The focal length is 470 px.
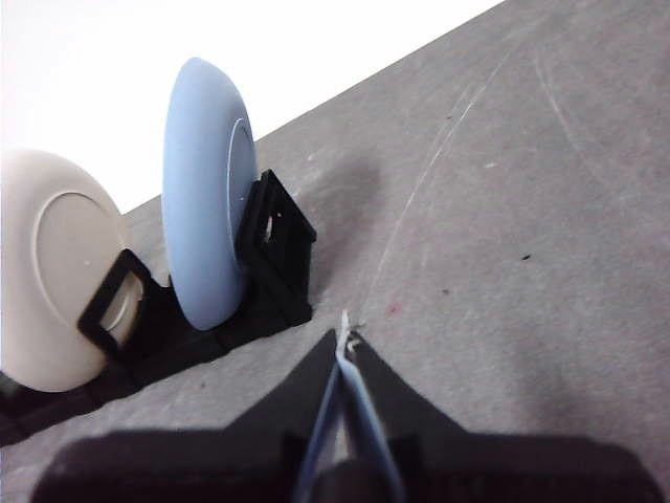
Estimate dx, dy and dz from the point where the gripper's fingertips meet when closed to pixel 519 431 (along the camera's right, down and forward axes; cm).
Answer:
(8.0, 5.6, 8.1)

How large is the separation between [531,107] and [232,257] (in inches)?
11.50

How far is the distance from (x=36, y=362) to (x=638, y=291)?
1.237 feet

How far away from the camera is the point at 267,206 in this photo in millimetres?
372

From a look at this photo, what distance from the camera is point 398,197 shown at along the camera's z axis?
0.421m

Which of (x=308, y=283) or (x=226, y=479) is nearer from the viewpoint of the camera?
(x=226, y=479)

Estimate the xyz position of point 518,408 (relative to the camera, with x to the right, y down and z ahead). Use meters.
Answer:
(0.082, 0.074, 0.223)

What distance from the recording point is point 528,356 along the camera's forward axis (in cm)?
24.0

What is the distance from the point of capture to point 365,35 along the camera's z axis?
0.702m

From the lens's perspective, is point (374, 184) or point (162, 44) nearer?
point (374, 184)

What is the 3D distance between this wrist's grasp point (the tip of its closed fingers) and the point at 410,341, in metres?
0.162

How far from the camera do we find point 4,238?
317 millimetres

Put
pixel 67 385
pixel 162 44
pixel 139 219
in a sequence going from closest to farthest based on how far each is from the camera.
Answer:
pixel 67 385
pixel 162 44
pixel 139 219

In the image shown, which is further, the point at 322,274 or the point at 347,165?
the point at 347,165

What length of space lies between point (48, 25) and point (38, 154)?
425mm

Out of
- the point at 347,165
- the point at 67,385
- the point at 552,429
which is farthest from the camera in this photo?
the point at 347,165

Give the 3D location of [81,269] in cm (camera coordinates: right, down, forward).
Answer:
(-21.2, 1.6, 38.4)

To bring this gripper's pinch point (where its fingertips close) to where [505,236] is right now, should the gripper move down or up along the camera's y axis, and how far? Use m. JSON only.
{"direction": "up", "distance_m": 0.035}

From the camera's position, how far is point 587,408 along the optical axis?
207mm

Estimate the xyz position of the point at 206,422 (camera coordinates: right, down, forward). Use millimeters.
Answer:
(-94, 119, 326)

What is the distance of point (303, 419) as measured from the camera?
82mm

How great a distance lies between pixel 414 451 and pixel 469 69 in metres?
0.563

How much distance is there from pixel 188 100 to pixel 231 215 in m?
0.075

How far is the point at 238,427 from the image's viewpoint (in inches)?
3.13

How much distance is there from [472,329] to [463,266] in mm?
55

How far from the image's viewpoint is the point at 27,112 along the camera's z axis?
748 mm

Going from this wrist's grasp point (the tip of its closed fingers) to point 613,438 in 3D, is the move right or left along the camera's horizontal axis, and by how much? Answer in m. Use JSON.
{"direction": "right", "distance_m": 0.111}
